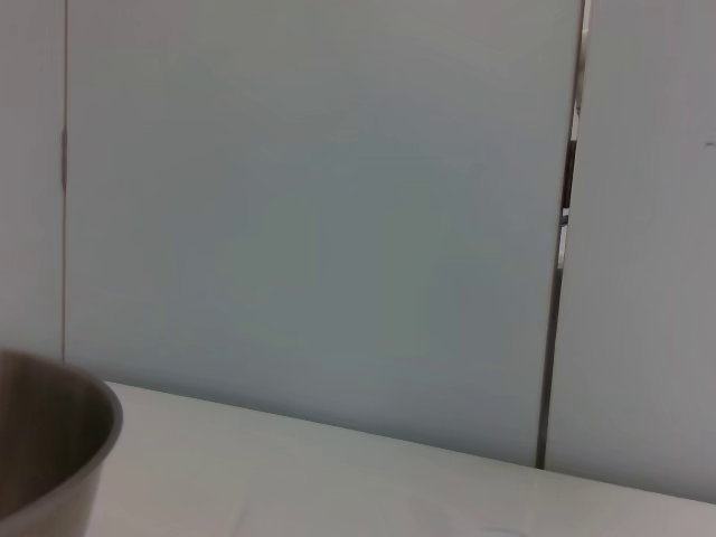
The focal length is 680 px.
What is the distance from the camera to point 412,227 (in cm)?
46.9

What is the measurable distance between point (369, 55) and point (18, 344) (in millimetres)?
414

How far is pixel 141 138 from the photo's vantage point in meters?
0.54

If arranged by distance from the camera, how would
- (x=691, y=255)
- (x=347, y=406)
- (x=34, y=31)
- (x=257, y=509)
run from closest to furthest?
(x=257, y=509)
(x=691, y=255)
(x=347, y=406)
(x=34, y=31)

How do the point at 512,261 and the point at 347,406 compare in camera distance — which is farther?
the point at 347,406

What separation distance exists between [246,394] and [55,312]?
198 millimetres

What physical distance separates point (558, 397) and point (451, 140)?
184 millimetres

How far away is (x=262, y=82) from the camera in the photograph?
49.6 centimetres

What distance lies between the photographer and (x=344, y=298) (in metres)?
0.49

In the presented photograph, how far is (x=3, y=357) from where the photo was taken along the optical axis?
11.03 inches

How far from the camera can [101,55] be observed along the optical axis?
54.3 cm

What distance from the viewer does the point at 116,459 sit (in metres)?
0.42

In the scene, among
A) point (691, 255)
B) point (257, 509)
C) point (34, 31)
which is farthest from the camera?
point (34, 31)

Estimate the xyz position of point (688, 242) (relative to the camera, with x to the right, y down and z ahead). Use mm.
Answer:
(193, -17, 408)

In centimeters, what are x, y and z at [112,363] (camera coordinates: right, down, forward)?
(-21.6, 8.0, 58.4)

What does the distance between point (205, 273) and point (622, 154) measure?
0.32 metres

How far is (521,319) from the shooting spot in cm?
44.9

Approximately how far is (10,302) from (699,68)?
1.893 ft

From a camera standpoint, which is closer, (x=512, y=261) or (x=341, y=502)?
(x=341, y=502)

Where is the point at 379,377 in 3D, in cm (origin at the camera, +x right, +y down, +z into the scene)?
(1.1, 7.8, 49.3)

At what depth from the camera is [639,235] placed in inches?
16.42

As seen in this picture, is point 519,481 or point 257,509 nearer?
point 257,509

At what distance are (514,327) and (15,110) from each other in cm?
45.3
